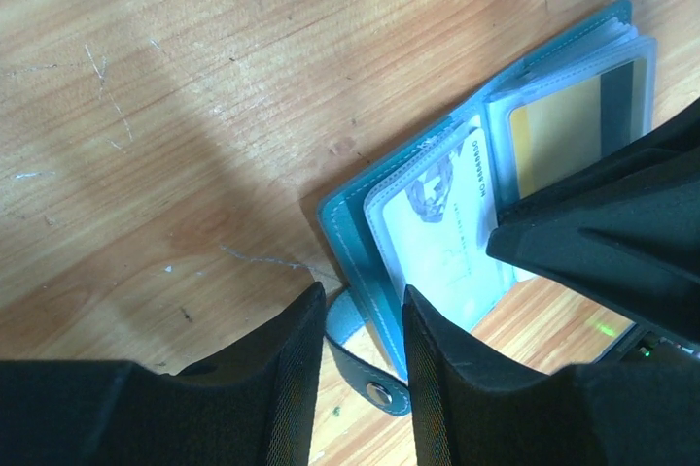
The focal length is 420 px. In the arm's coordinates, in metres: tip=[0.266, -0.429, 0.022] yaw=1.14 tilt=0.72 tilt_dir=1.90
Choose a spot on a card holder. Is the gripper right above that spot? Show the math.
Card holder: at (570, 60)
Going straight down, the gripper lands at: (353, 284)
Error right in the picture ≈ 0.087 m
Error up in the picture ≈ 0.076 m
Picture right, in the arm's axes = (cos(yaw), sin(yaw)) = (cos(1.14), sin(1.14)) = (0.418, 0.909)
Picture up, in the arm's axes = (-sin(yaw), cos(yaw)) = (-0.909, 0.418)
Move = error right × picture right + error up × picture up = 0.087 × (0.418, 0.909) + 0.076 × (-0.909, 0.418) = (-0.033, 0.111) m
New position = tip + move = (0.266, -0.429) + (-0.033, 0.111) = (0.233, -0.318) m
Length of the move = √((-0.033)² + 0.111²) = 0.116 m
Lined up (within 0.02 m)? 0.116 ≥ 0.02, so no
